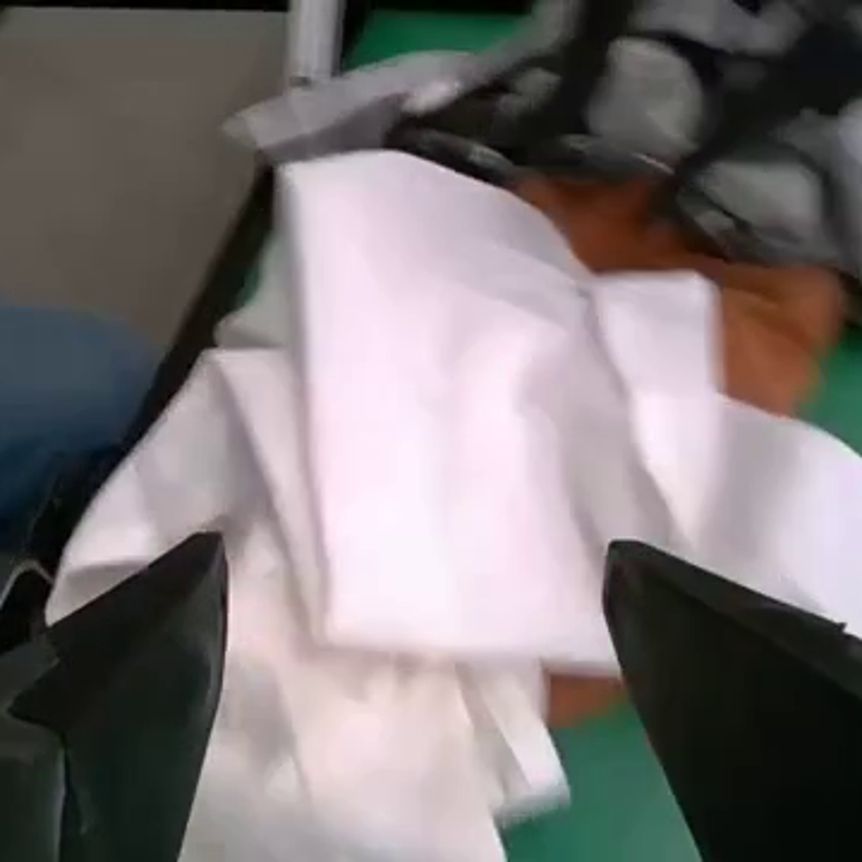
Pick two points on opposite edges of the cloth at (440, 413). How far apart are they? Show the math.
Real span ≈ 18.4 cm
Edges: (351, 156), (545, 714)
Apparent span = √((545 − 351)² + (714 − 156)²) = 591 px
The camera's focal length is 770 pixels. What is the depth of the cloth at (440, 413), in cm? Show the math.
Depth = focal length × real span ÷ apparent span = 770 × 18.4 ÷ 591 = 24.0 cm
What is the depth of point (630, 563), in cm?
9.9
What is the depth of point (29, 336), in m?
0.676
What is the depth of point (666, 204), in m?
0.255
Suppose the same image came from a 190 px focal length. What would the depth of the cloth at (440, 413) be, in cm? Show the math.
Depth = focal length × real span ÷ apparent span = 190 × 18.4 ÷ 591 = 5.9 cm
